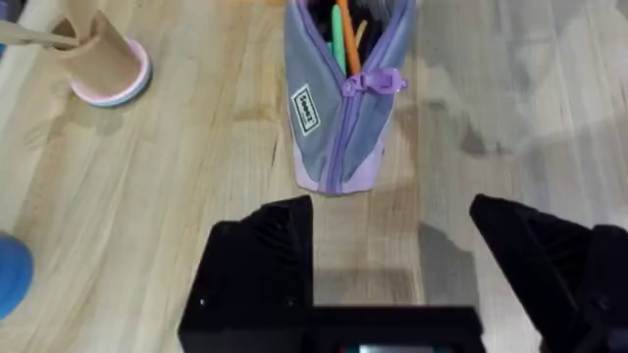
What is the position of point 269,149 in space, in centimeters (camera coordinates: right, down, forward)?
(-4.0, -2.9, 34.2)

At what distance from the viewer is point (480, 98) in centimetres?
35.4

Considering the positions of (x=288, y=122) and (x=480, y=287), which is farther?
(x=288, y=122)

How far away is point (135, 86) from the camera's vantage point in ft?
1.163

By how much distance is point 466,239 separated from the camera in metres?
0.307

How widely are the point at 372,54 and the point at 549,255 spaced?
6.77 inches

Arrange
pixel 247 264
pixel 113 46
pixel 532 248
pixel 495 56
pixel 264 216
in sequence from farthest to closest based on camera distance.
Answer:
1. pixel 495 56
2. pixel 113 46
3. pixel 532 248
4. pixel 264 216
5. pixel 247 264

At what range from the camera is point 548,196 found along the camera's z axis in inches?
12.51

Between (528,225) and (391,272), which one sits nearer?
(528,225)

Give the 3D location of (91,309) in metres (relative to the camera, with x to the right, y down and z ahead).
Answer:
(-0.182, 0.107, 0.296)

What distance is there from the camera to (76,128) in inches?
14.09

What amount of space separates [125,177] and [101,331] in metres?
0.134

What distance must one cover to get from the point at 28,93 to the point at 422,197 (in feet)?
1.358

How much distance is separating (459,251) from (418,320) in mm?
237

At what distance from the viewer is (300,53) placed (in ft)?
0.942

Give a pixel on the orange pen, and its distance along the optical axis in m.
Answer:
(350, 43), 0.329 m

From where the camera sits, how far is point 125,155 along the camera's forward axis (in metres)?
0.345

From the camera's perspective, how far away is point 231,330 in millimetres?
96
